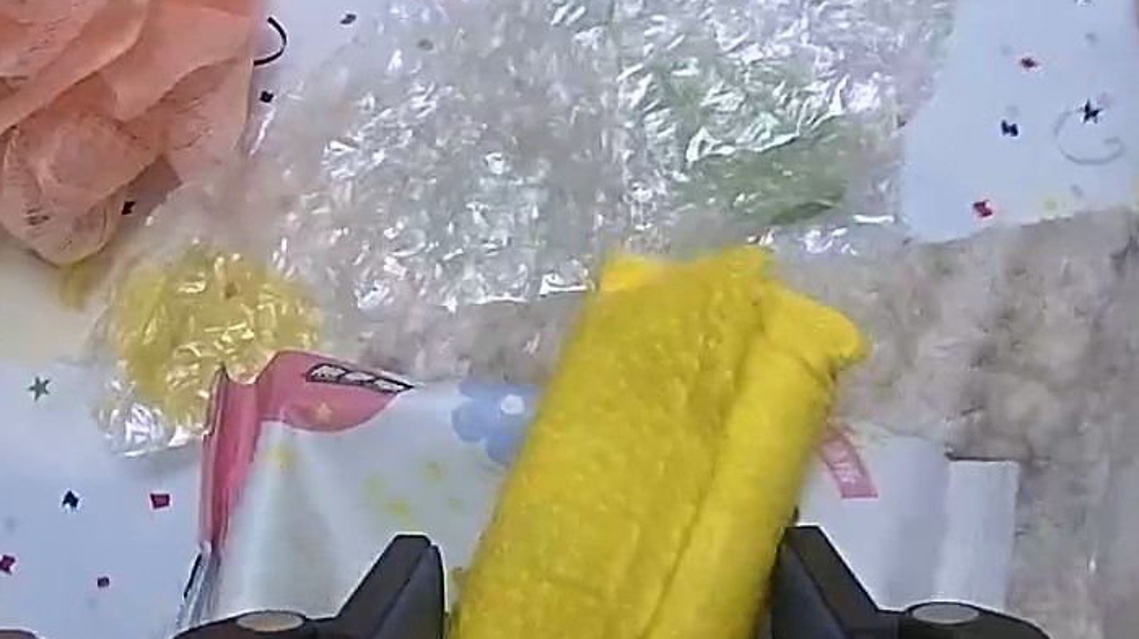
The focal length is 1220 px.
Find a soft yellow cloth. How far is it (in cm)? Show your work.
Pixel: (614, 584)
Edges: (494, 515), (758, 608)
Span in pixels = sqrt((758 - 494)**2 + (608 - 515)**2) = 280 px
Physical span ~ 3.6 cm
Distance from the camera = focal length * physical span / span in pixels = 1220 * 3.6 / 280 = 15.7 cm
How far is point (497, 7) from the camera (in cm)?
27.7
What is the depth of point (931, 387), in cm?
20.0
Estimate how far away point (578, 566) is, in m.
0.15
